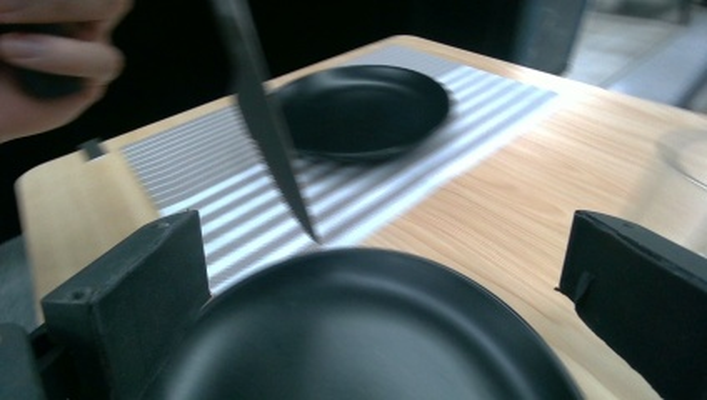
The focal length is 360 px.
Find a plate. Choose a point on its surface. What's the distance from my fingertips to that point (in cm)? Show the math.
Where the fingertips would meet: pixel (380, 227), depth ≈ 11.2 cm
Plate: pixel (364, 110), depth ≈ 42.4 cm
Forward = object depth − fingertip depth = 42.4 − 11.2 = 31.2 cm
Right of the fingertips ≈ 0.6 cm
Down from the fingertips ≈ -11.4 cm
Straight-line distance = √(forward² + right² + down²) = √(31.2² + 0.6² + (-11.4)²) = 33.2 cm
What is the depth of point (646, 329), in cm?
6.6
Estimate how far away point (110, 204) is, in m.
0.339
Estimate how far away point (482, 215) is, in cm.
29.4
